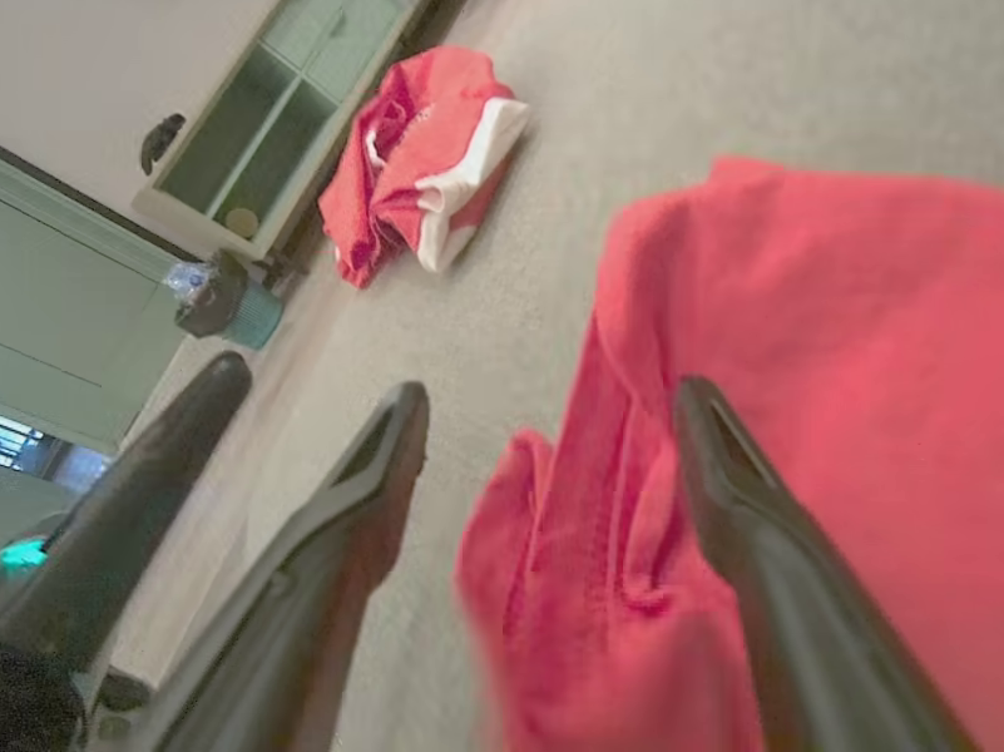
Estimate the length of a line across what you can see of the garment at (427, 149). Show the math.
Physical size ≈ 17.8 cm
Edge pixels: (364, 286), (473, 51)
Apparent size = √((473 - 364)² + (286 - 51)²) = 259 px
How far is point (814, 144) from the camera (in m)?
0.18
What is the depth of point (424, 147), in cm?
36.2
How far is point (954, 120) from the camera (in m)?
0.15
